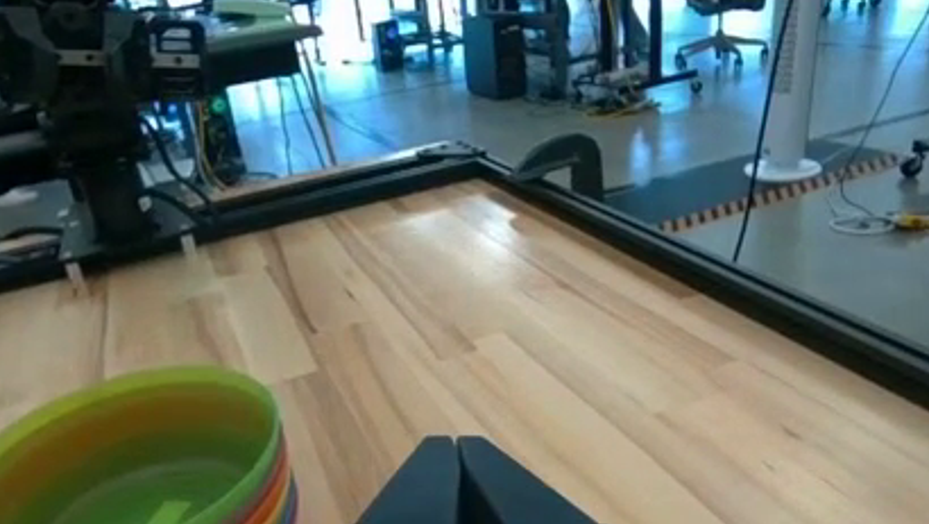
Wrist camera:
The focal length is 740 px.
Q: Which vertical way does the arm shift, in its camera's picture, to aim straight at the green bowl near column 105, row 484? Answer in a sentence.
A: Seen from the hand camera, aiming at the green bowl near column 105, row 484 calls for a shift down.
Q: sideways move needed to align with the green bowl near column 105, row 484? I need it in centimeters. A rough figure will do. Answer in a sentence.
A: The sideways correction needed to align the end effector with the green bowl near column 105, row 484 is 13 cm to the left.
